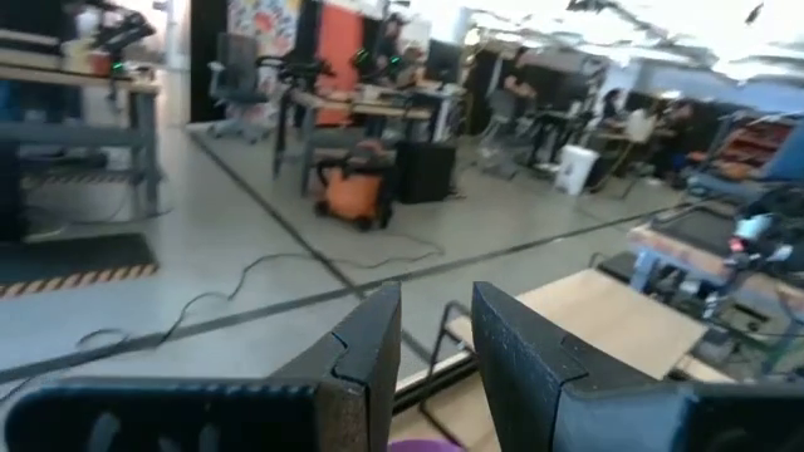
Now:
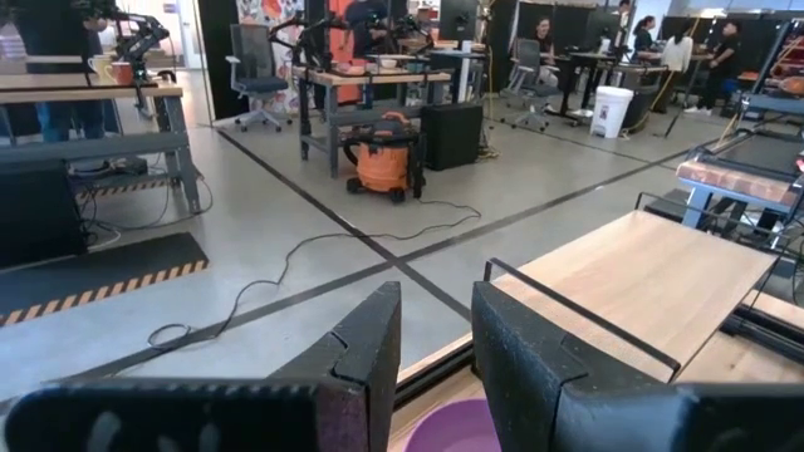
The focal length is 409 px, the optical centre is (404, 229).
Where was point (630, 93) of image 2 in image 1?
[594, 155]
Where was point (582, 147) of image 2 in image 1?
[545, 199]
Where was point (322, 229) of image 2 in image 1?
[283, 247]
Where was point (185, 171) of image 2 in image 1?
[148, 170]
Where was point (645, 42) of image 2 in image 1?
[610, 110]
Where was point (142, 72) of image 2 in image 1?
[119, 64]
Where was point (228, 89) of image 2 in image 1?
[206, 95]
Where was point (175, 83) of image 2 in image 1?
[152, 80]
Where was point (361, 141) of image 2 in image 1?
[334, 165]
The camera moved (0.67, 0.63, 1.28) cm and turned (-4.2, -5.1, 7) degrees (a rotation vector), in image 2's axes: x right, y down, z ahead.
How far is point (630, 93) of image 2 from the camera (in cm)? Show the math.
In image 1: (594, 155)
Lens distortion: small
With the camera's turn undone = (594, 155) rotated by (4.2, 5.1, -7) degrees = (631, 93)
Disparity in x = 631 - 630 = 1 px, too small to triangulate
Estimated depth ~ 505.2 cm
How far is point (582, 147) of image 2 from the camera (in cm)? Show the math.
In image 1: (545, 199)
Lens distortion: small
With the camera's turn undone = (545, 199) rotated by (4.2, 5.1, -7) degrees = (582, 147)
Disparity in x = 582 - 582 = 0 px, too small to triangulate
Estimated depth ~ 506.9 cm
